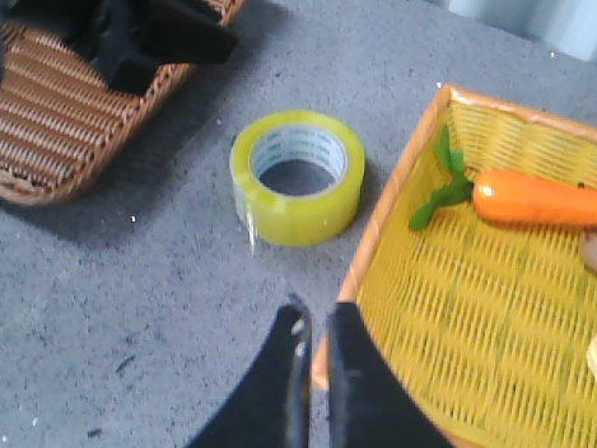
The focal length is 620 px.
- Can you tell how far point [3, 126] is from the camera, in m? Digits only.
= 0.568
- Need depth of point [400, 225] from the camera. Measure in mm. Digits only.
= 474
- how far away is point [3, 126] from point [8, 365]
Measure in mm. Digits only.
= 225
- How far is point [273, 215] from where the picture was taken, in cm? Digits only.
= 48.8
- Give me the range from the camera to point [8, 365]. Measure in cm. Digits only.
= 46.1
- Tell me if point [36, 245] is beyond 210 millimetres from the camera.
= yep
